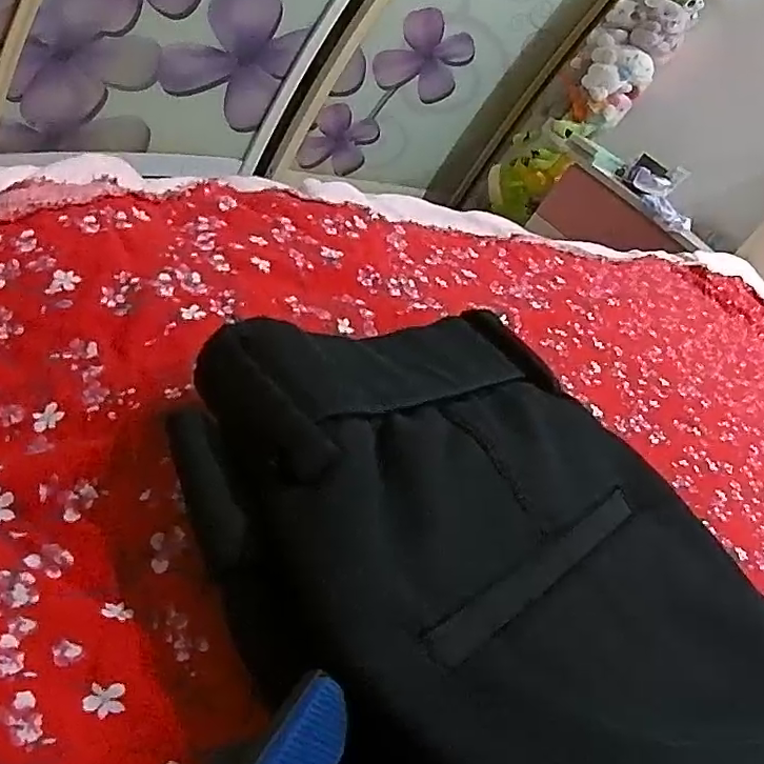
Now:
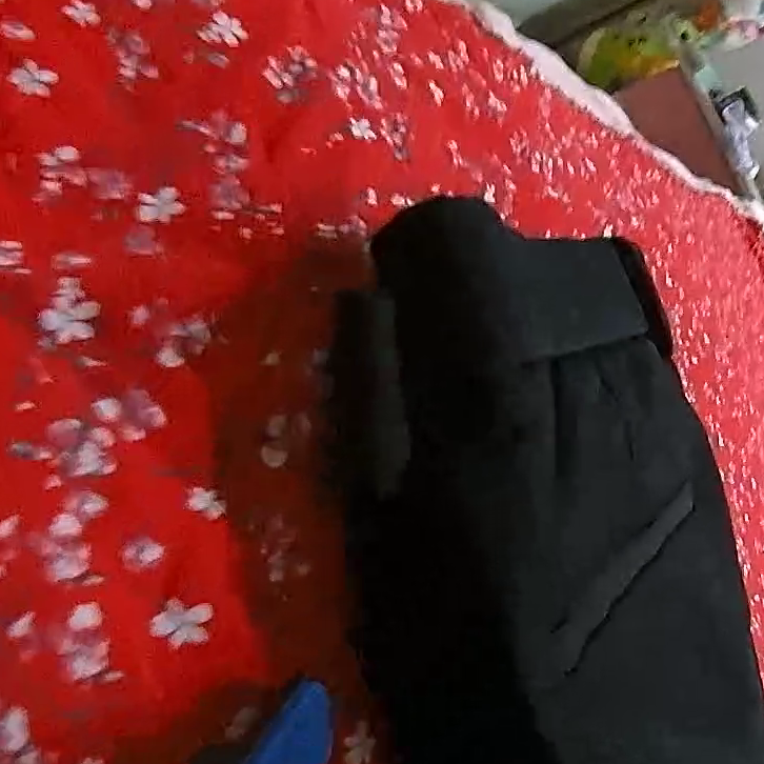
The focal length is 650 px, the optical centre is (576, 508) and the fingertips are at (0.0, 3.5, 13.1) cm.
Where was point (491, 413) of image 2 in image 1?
[291, 469]
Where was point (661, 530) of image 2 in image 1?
[585, 537]
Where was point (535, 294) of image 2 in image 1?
[340, 372]
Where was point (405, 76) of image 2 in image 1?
[227, 261]
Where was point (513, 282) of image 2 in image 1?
[303, 365]
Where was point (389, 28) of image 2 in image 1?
[207, 231]
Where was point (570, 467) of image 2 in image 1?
[416, 498]
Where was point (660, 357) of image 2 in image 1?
[544, 393]
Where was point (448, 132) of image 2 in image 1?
[284, 290]
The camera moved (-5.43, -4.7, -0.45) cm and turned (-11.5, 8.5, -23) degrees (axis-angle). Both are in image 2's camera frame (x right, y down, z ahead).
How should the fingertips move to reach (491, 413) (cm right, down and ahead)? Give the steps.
In image 1: (291, 469)
Lens distortion: large, but it has little effect on this depth
With the camera's turn undone = (291, 469) rotated by (11.5, -8.5, 23) degrees = (223, 183)
Disparity in x = 223 − 491 = -268 px
Pixels from centre = 223 − 576 = -353 px
Depth = (focal length × move right − pixels from centre × move ahead) / disparity = (650 × (-5.43) − (-353) × (-0.45)) / (-268) = (-3529.5 − 158.85) / (-268) = -3688.35 / (-268) = 13.8 cm
Right of the camera = (x − centre x) × depth / focal length = (491 − 576) × 13.8 / 650 = -1.8 cm
Down from the camera = (y − centre y) × depth / focal length = (413 − 508) × 13.8 / 650 = -2.0 cm
Offset = (right, down, depth) − fingertips = (-1.8, -2.0, 13.8) − (0.0, 3.5, 13.1) = (-1.8, -5.5, 0.7) cm
Is that point where the fingertips would close? no
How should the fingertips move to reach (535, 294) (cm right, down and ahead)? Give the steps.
In image 1: (340, 372)
Lens distortion: large, but it has little effect on this depth
With the camera's turn undone = (340, 372) rotated by (11.5, -8.5, 23) degrees = (314, 99)
Disparity in x = 314 − 535 = -221 px
Pixels from centre = 314 − 576 = -262 px
Depth = (focal length × move right − pixels from centre × move ahead) / disparity = (650 × (-5.43) − (-262) × (-0.45)) / (-221) = (-3529.5 − 117.9) / (-221) = -3647.4 / (-221) = 16.5 cm
Right of the camera ≈ -1.1 cm
Down from the camera ≈ -5.7 cm
Offset = (right, down, depth) − fingertips = (-1.1, -5.7, 16.5) − (0.0, 3.5, 13.1) = (-1.1, -9.2, 3.4) cm
Is that point where the fingertips would close? no
